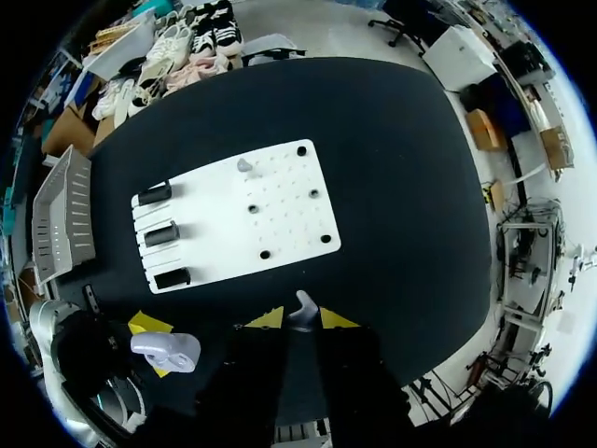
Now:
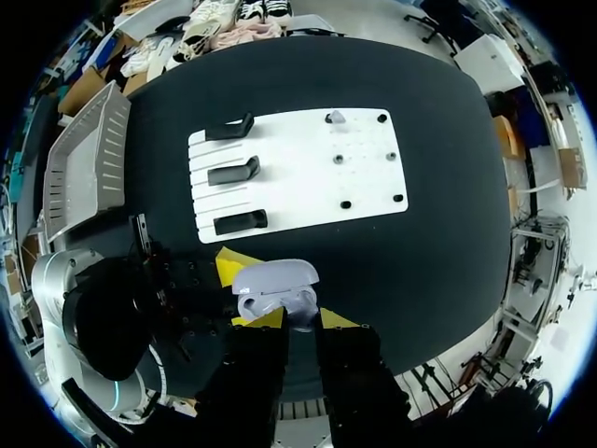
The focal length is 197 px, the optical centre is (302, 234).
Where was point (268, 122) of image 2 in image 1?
[188, 180]
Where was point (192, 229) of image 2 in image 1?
[144, 281]
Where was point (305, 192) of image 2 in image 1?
[225, 246]
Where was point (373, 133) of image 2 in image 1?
[292, 171]
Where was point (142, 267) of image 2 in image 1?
[93, 323]
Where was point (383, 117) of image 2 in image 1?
[303, 149]
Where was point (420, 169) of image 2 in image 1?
[354, 199]
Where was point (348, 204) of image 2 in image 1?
[267, 254]
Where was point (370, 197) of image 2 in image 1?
[292, 243]
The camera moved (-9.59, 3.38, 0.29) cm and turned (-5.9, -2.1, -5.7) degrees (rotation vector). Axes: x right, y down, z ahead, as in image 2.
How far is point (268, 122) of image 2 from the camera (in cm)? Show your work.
In image 1: (188, 180)
Lens distortion: too large to triangulate
Depth by eye ≈ 23.0 cm
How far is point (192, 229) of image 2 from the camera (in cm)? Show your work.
In image 1: (144, 281)
Lens distortion: too large to triangulate
Depth by eye ≈ 24.9 cm
